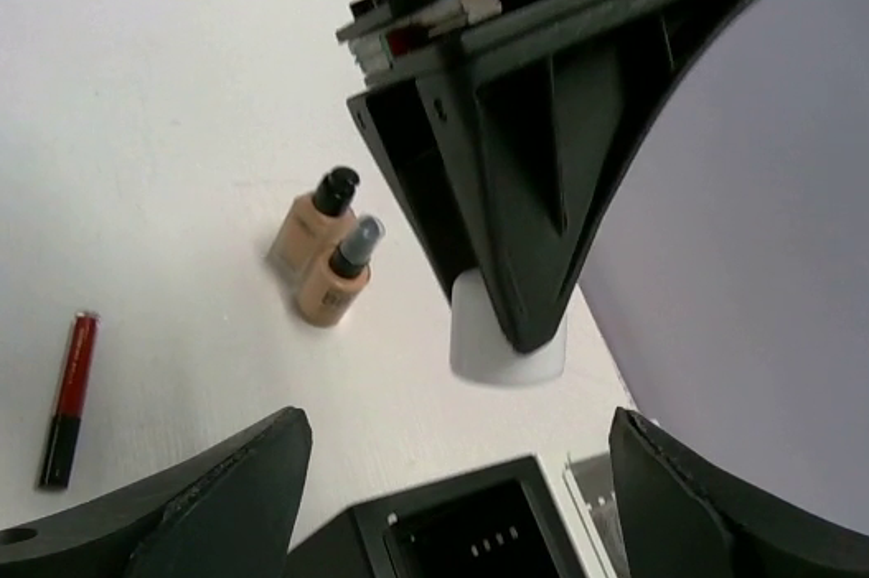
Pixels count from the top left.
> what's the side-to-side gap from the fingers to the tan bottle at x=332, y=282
9.4 centimetres to the left
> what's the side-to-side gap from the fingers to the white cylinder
0.5 centimetres to the right
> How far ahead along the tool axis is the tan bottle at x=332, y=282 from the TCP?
21.8 centimetres
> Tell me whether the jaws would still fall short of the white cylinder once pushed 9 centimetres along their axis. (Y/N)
N
